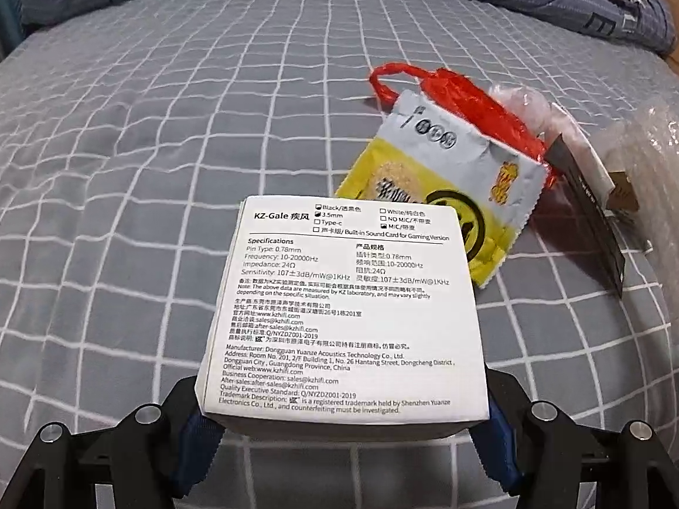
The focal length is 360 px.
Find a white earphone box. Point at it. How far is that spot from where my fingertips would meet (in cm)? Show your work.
Where the fingertips would meet: pixel (344, 349), depth ~ 13.1 cm
White earphone box: pixel (347, 311), depth ~ 9.0 cm
Forward = object depth - fingertip depth = 9.0 - 13.1 = -4.1 cm
Right of the fingertips ~ 0.1 cm
Down from the fingertips ~ -2.1 cm
Distance = sqrt(forward**2 + right**2 + down**2) = sqrt((-4.1)**2 + 0.1**2 + (-2.1)**2) = 4.6 cm
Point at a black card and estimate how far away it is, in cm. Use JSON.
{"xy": [588, 211], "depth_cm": 20.4}
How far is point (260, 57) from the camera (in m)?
0.372
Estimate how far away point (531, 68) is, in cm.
43.9
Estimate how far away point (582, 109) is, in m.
0.376
